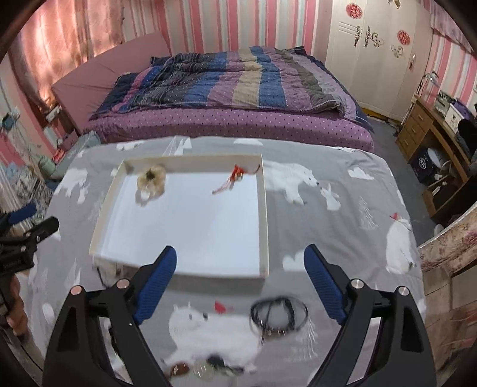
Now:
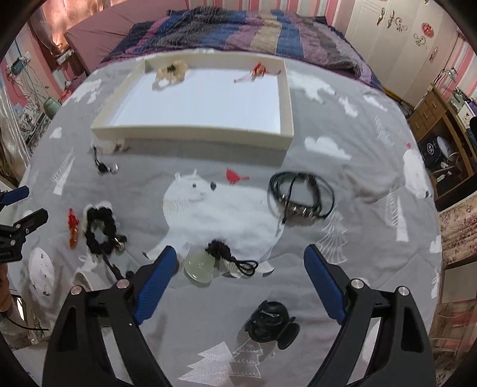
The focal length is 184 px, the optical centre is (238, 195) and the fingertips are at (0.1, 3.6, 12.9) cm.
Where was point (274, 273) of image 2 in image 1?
[258, 372]
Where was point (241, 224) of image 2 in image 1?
[230, 343]
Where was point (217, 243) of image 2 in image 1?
[214, 355]
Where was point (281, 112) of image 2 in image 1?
[260, 235]
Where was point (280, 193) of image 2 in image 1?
[258, 320]
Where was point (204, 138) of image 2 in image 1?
[192, 274]
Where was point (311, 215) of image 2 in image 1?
[286, 330]
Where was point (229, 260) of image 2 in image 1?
[224, 367]
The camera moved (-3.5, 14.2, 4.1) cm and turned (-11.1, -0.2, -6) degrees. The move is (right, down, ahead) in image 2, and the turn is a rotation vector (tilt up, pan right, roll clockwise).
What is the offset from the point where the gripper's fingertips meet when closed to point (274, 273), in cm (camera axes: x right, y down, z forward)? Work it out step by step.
Match in image 1: (258, 372)
Lens distortion: too large to triangulate
Estimated depth ≈ 18.7 cm
Right of the camera ≈ 3.9 cm
Down from the camera ≈ 8.6 cm
Offset = (right, down, depth) - fingertips = (3.9, 8.6, 18.7) - (0.1, 3.6, 12.9) = (3.8, 5.0, 5.8) cm
If I closed now, would that point be between the fingertips? no
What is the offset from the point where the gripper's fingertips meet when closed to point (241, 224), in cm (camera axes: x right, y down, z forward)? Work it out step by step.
Match in image 1: (230, 343)
Lens distortion: too large to triangulate
Estimated depth ≈ 20.7 cm
Right of the camera = (x - centre x) · depth / focal length = (241 - 238) · 20.7 / 184 = 0.3 cm
Down from the camera = (y - centre y) · depth / focal length = (224 - 195) · 20.7 / 184 = 3.3 cm
Offset = (right, down, depth) - fingertips = (0.3, 3.3, 20.7) - (0.1, 3.6, 12.9) = (0.2, -0.3, 7.8) cm
If I closed now, would that point be between the fingertips? no
